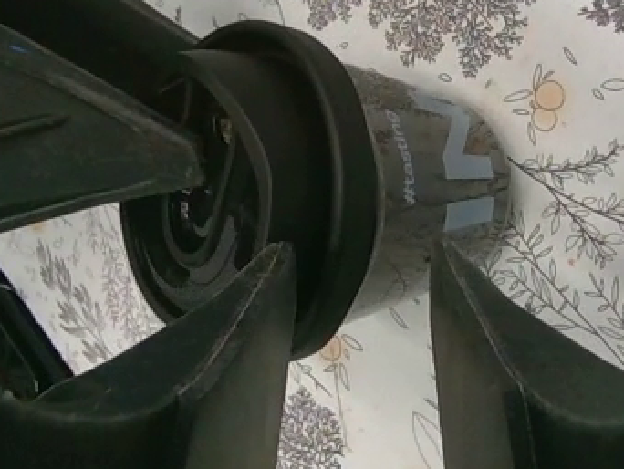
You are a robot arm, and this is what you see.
Find how much deeper the spot at column 134, row 269 is than the spot at column 6, row 413 in this image. [inches]
Answer: The spot at column 134, row 269 is 6.2 inches farther back.
In terms of distance to the camera, which is greater: the spot at column 515, row 110 or the spot at column 110, row 121?
Answer: I'd go with the spot at column 515, row 110.
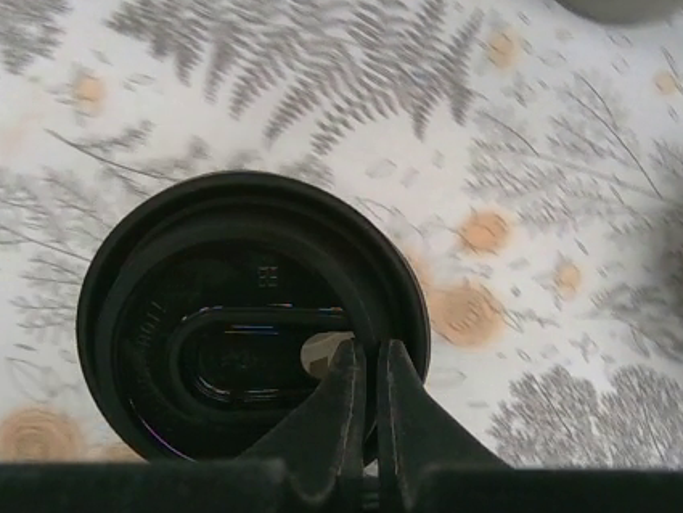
Find how much deeper the spot at column 515, row 147 is than the spot at column 155, row 279 in this image. [inches]
Answer: The spot at column 515, row 147 is 5.1 inches farther back.
In terms of distance to the camera, which is greater: the spot at column 254, row 340 or the spot at column 473, row 124?
Answer: I'd go with the spot at column 473, row 124.
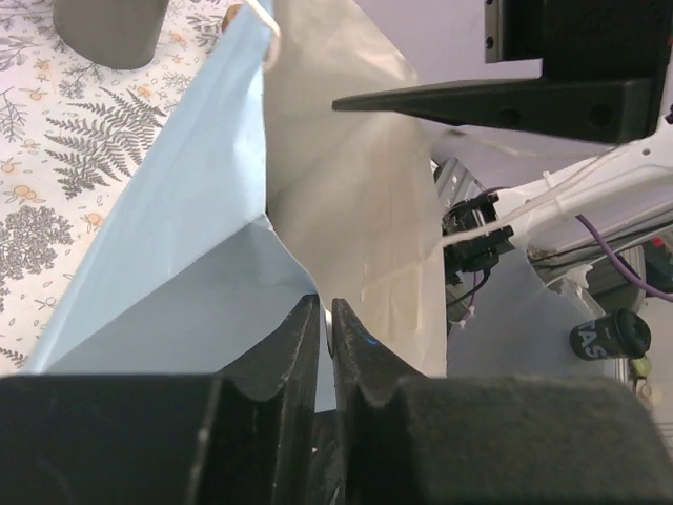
Find how much deeper the spot at column 64, row 257 is than the spot at column 387, row 53 in this image. [inches]
Answer: The spot at column 64, row 257 is 3.6 inches farther back.
In terms of distance to the camera, which is greater: the spot at column 506, row 250 or the spot at column 589, row 109?
Answer: I'd go with the spot at column 506, row 250.
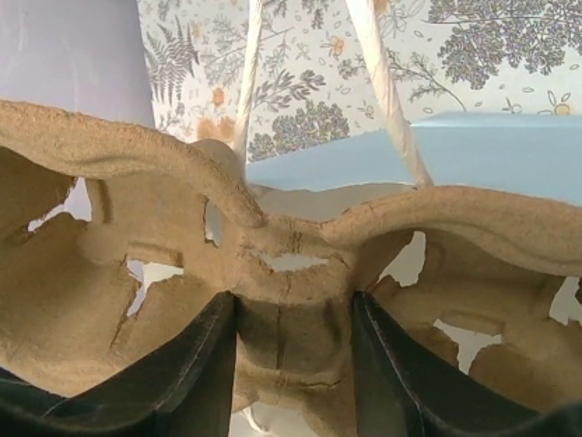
Find how much deeper the spot at column 273, row 101 is than the spot at column 560, row 229 in this image. [inches]
Answer: The spot at column 273, row 101 is 18.0 inches farther back.
In terms of distance to the camera, which is greater: the spot at column 370, row 133 or the spot at column 178, row 276?
Answer: I'd go with the spot at column 370, row 133.
